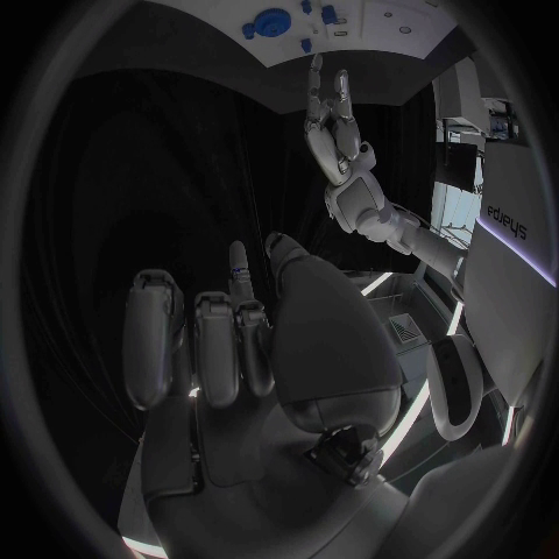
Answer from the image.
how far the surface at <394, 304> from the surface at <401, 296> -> 0.29 metres.
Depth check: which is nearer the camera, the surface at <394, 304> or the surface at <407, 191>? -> The surface at <407, 191>.
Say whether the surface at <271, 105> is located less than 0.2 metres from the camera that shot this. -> Nope.
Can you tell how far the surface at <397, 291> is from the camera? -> 3.00 metres.
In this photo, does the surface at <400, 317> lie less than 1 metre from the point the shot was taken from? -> Nope.
